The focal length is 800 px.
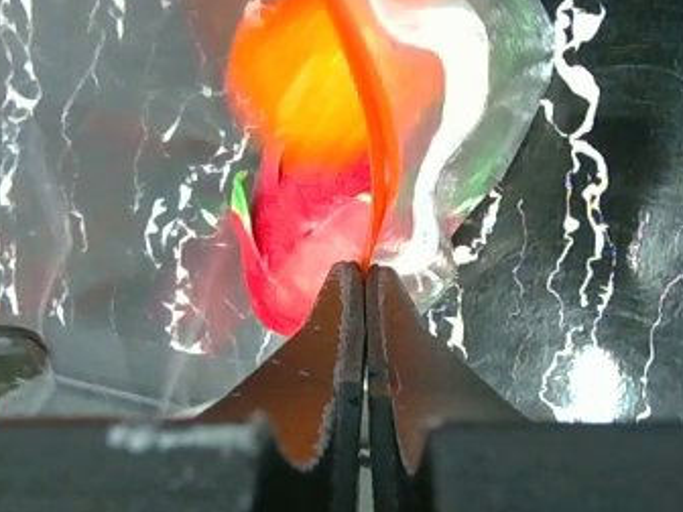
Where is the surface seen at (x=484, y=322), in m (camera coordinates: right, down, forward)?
(0.073, 0.033, 0.408)

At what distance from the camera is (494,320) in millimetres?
406

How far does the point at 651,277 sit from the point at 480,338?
8.9 centimetres

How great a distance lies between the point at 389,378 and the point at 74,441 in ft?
0.197

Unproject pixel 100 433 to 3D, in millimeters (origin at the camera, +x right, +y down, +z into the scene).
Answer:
(-10, 8, 35)

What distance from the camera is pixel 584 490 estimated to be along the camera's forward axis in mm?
33

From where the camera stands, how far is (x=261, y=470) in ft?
0.127

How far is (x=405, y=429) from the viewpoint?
7.7cm

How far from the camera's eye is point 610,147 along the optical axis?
0.379 m

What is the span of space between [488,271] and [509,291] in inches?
0.56

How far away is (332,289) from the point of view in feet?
0.427

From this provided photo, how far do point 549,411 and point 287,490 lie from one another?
1.245 ft

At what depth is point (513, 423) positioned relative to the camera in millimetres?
35

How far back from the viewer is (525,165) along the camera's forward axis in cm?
39.3

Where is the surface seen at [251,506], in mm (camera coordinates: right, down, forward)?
(-4, 11, 36)

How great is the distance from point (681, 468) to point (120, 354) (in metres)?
0.448

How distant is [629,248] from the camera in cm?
38.1
